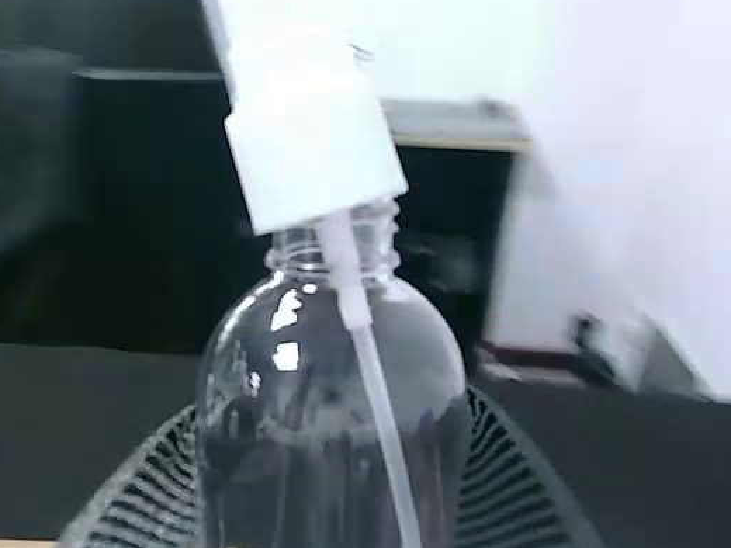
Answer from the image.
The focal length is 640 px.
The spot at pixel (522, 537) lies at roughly 88 mm from the camera.
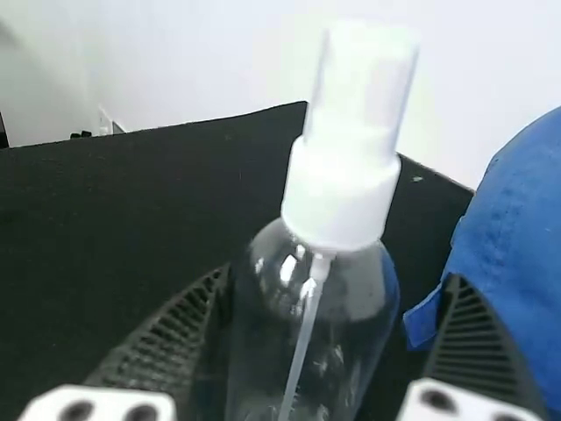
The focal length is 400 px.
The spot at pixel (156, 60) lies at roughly 719 mm from the camera.
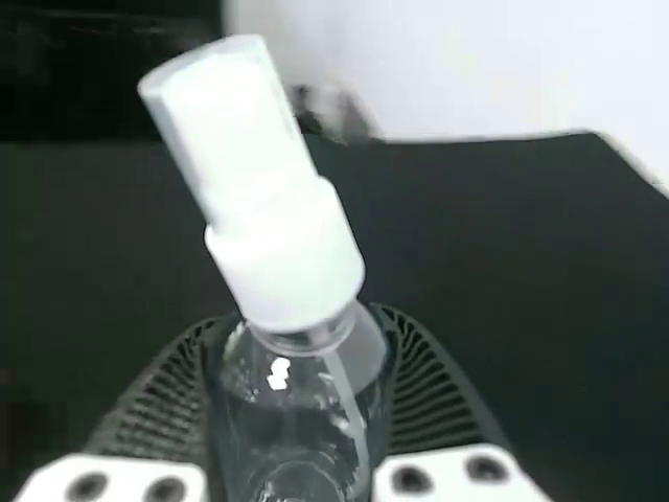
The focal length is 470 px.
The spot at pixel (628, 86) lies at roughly 506 mm from the camera.
